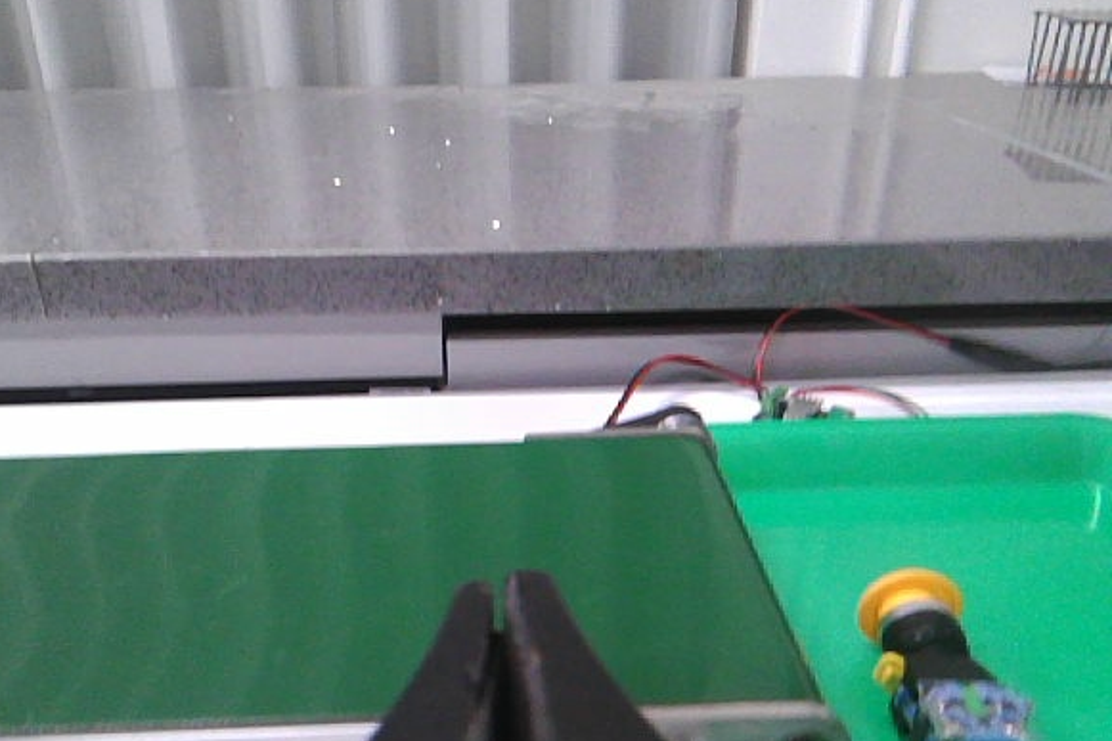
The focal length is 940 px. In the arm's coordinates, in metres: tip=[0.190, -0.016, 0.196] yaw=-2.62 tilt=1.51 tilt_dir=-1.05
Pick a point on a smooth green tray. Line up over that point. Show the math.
Smooth green tray: at (1036, 494)
Spot straight below the gripper: below the image
Gap right in the image ≈ 0.256 m
Gap up in the image ≈ 0.313 m
Image right, in the arm's axes = (cos(yaw), sin(yaw)) = (cos(-2.62), sin(-2.62)) = (-0.867, -0.498)
Image up, in the arm's axes = (-sin(yaw), cos(yaw)) = (0.498, -0.867)
Move = gap right × image right + gap up × image up = 0.256 × (-0.867, -0.498) + 0.313 × (0.498, -0.867) = (-0.066, -0.399) m
New position = tip + move = (0.190, -0.016) + (-0.066, -0.399) = (0.124, -0.415) m
Length of the move = √((-0.066)² + (-0.399)²) = 0.404 m
Lined up to begin with (within 0.02 m)? 0.404 ≥ 0.02, so no
